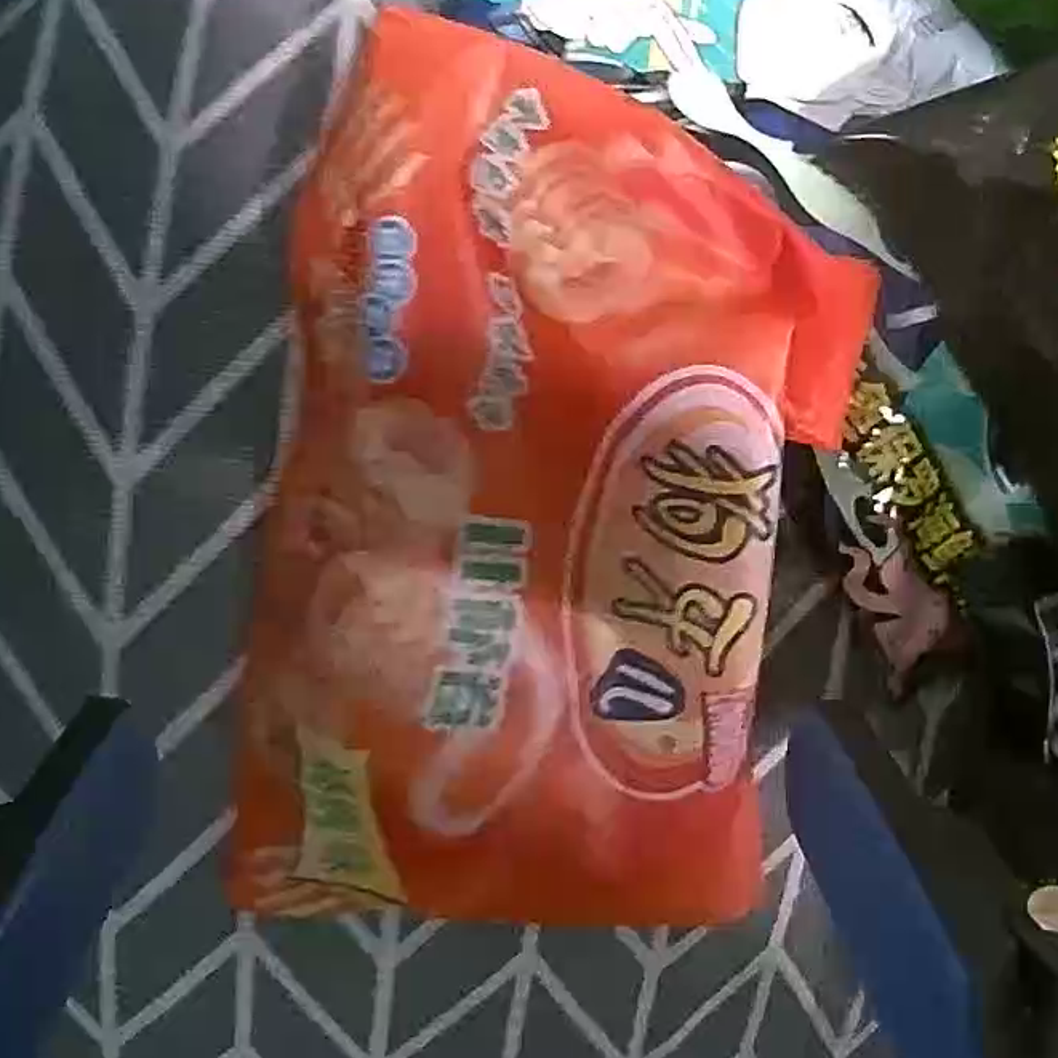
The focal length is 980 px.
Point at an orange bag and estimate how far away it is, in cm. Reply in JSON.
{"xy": [572, 340], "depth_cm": 13.5}
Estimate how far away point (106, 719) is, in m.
0.10
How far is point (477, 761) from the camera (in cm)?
14.9
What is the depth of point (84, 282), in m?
0.16
